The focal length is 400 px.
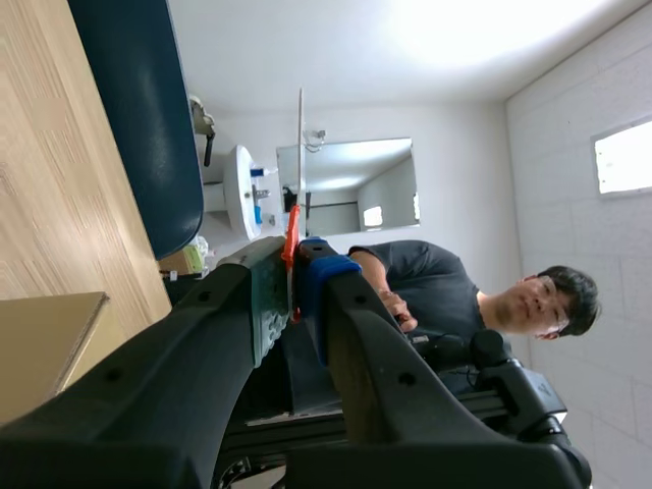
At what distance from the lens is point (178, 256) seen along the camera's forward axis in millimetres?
2001

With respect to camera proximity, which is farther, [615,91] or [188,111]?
[615,91]

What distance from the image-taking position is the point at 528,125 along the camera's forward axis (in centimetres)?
255.5

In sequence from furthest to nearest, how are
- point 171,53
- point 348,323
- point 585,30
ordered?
point 585,30 → point 171,53 → point 348,323

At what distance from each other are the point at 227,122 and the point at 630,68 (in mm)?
2242

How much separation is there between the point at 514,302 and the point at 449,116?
6.686 feet

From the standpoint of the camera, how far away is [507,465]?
0.04 metres

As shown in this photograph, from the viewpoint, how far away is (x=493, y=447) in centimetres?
4.3

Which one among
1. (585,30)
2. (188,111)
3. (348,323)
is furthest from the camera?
(585,30)

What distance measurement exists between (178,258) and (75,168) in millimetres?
1716

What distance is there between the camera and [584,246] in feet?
7.18

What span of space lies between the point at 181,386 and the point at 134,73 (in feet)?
1.70

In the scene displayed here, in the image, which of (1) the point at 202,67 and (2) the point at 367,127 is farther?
(2) the point at 367,127

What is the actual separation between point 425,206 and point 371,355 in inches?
109.64

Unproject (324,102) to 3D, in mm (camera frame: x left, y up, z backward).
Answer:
(49, 908, -2584)

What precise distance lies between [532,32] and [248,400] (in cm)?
202.0

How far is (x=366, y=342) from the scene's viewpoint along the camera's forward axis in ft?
0.24

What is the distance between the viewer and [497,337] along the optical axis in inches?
39.39

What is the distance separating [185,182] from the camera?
1.889 ft

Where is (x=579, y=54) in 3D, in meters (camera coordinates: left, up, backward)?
(-1.309, 0.995, -2.083)

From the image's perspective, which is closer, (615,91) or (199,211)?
(199,211)

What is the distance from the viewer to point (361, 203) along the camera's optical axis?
2.96 meters

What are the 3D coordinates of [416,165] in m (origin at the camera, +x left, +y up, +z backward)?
(-0.581, 0.531, -2.760)
